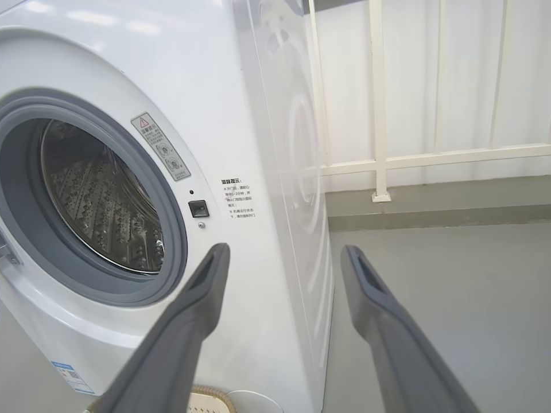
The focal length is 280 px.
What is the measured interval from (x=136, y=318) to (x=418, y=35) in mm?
1070

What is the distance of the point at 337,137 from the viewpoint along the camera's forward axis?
3.489 feet

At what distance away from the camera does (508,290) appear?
700 millimetres

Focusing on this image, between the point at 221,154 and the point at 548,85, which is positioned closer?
the point at 221,154

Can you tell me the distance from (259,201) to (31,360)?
93.8 centimetres

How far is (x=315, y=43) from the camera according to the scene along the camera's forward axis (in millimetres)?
909

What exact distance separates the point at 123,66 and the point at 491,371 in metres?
0.766

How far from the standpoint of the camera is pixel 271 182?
29.7 cm

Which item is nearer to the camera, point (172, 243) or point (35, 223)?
point (172, 243)

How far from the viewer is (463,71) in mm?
878

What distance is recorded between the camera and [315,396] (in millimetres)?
458

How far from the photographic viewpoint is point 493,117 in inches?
35.09

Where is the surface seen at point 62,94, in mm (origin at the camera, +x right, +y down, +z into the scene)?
(-240, -126, 310)

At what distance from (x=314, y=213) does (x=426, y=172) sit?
822 mm

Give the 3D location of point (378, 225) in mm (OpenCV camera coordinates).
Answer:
(393, 76, 1079)

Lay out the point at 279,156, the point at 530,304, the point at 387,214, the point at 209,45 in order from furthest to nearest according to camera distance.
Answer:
the point at 387,214, the point at 530,304, the point at 279,156, the point at 209,45

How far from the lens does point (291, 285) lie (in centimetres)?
35.0

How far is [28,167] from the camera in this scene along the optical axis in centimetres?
43.2

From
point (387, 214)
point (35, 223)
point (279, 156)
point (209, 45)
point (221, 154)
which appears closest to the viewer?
point (209, 45)

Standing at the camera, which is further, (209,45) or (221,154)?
(221,154)

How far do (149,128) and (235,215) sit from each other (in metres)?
0.131

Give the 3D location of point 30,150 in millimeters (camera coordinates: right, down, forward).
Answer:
(-374, -85, 420)

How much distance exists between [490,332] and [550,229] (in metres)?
0.552
